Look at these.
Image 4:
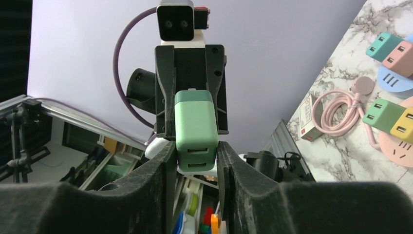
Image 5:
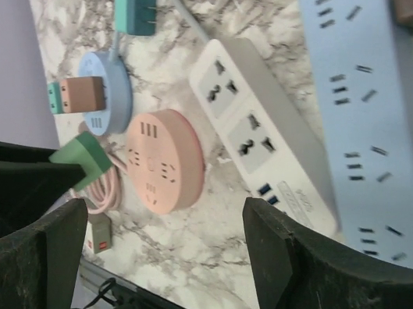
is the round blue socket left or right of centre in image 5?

left

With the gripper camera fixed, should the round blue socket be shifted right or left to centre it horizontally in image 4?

left

